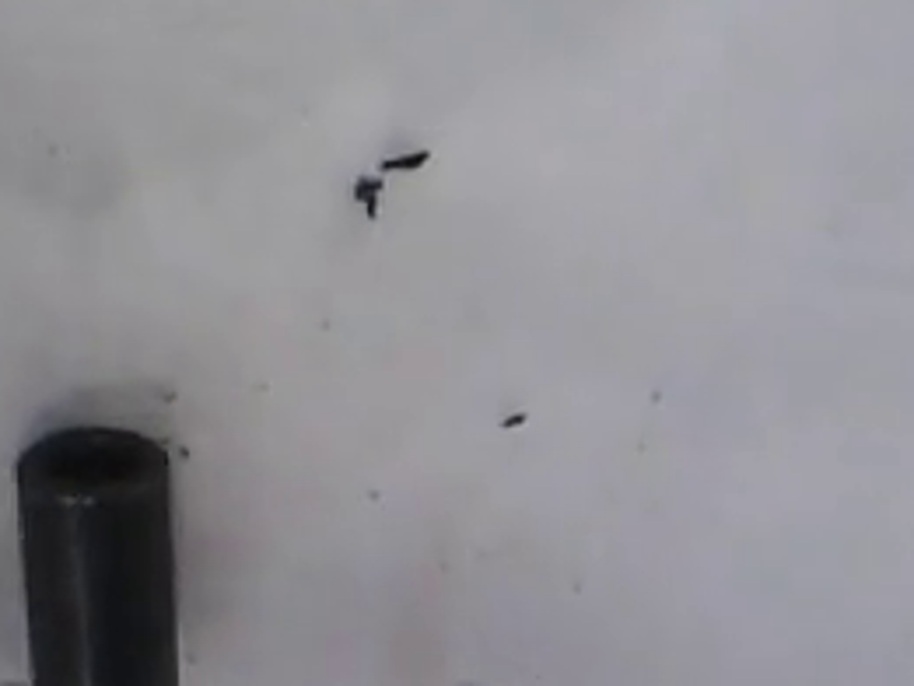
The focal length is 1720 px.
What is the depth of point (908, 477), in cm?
25.3
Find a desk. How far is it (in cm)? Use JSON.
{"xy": [859, 8], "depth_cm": 22.1}
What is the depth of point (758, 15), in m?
0.216
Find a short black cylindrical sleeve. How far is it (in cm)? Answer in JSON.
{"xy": [96, 586], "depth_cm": 19.0}
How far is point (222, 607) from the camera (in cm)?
21.8
